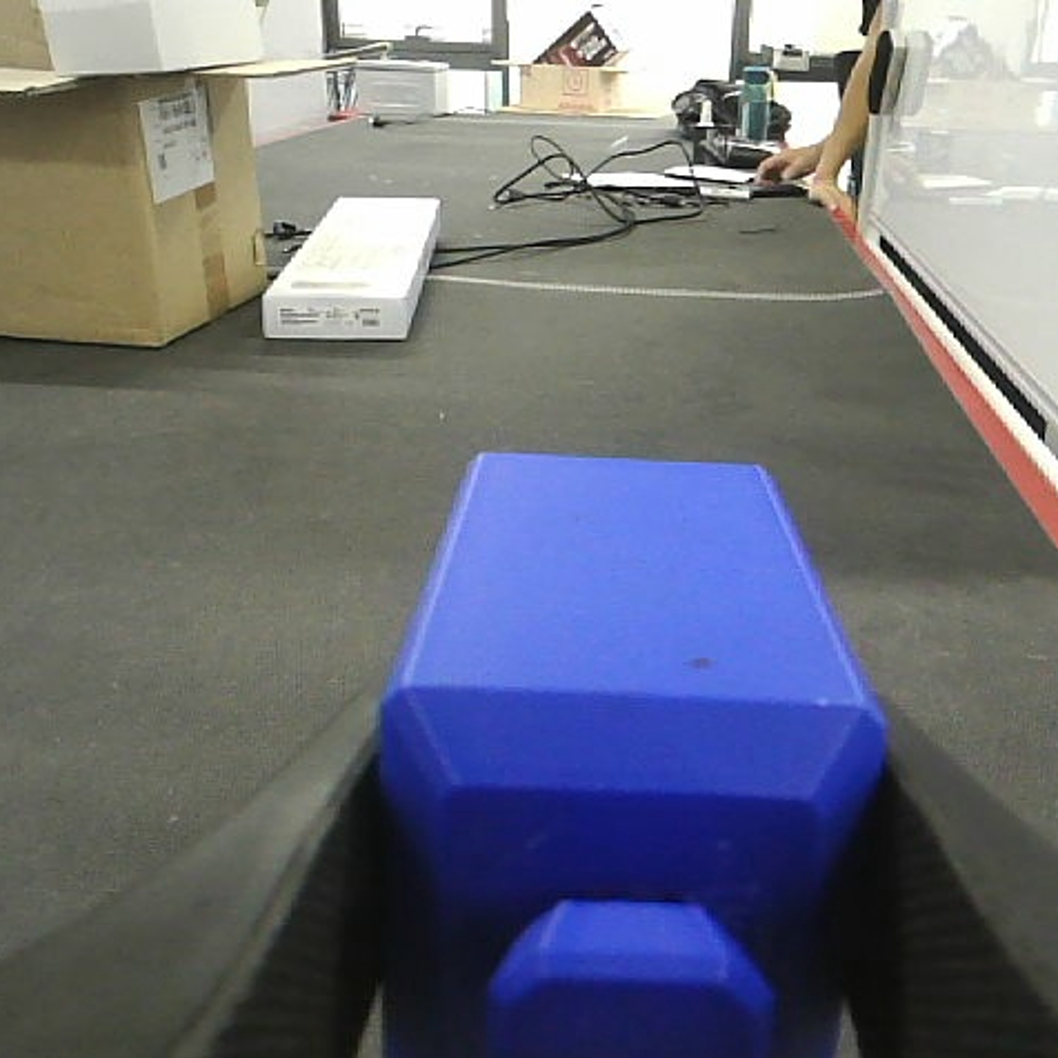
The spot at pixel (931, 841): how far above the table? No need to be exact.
Roughly 0.26 m
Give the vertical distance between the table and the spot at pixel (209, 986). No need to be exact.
Roughly 0.26 m
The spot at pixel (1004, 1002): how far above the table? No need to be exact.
Roughly 0.26 m
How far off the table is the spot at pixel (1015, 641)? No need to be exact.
Roughly 0.00 m
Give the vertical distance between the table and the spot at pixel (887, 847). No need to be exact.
Roughly 0.25 m
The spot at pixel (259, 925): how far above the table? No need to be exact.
Roughly 0.26 m
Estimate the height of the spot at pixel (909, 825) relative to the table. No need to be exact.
Roughly 0.26 m
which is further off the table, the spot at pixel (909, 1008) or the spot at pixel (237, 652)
The spot at pixel (909, 1008)
